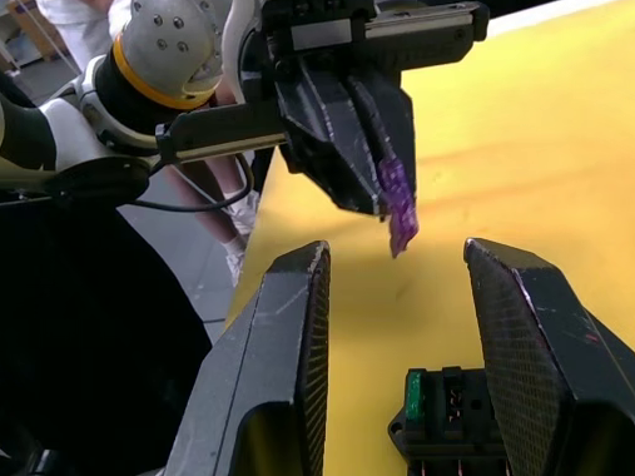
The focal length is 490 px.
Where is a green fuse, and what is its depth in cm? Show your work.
Location: (415, 378)
Opposite edges: (414, 371), (414, 421)
Size in pixels = 421 - 371 = 50 px
Actual size ~ 2.1 cm
Depth = focal length * actual size / size in pixels = 490 * 2.1 / 50 = 20.6 cm
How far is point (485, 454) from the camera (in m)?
0.19
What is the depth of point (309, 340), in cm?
6.7
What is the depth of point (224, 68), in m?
0.19
